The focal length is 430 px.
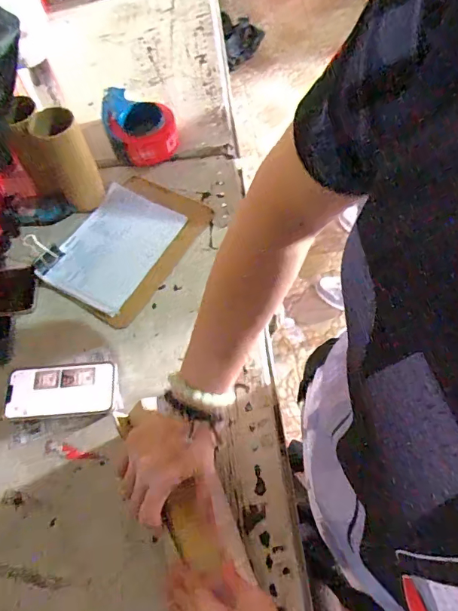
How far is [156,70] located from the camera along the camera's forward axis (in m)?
0.934

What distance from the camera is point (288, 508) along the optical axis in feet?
1.711

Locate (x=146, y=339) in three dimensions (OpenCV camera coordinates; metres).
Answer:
(-0.121, 0.049, 0.634)

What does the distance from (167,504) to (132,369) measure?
0.729ft

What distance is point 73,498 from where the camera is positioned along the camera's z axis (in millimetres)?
531

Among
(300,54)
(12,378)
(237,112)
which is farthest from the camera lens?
(300,54)

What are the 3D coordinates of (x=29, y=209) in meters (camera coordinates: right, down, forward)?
(-0.336, -0.161, 0.728)

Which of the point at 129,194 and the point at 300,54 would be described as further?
the point at 300,54

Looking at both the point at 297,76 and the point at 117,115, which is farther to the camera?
the point at 297,76

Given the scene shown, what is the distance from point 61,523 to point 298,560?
0.924 feet

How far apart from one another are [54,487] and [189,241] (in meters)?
0.406

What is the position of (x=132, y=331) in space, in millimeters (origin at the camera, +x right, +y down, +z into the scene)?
(-142, 38, 639)

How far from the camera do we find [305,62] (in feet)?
7.277

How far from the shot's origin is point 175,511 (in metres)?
0.433

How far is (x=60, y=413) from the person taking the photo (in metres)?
0.571

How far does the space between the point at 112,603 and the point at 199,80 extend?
0.919 metres

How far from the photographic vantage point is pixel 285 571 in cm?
48.6

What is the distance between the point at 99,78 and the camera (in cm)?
97.0

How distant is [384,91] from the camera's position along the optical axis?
235 millimetres

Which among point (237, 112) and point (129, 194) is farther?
point (237, 112)

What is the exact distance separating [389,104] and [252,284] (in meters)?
0.205

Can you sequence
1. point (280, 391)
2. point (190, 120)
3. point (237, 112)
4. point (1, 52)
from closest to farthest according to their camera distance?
point (1, 52)
point (190, 120)
point (280, 391)
point (237, 112)

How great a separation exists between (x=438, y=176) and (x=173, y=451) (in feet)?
1.106
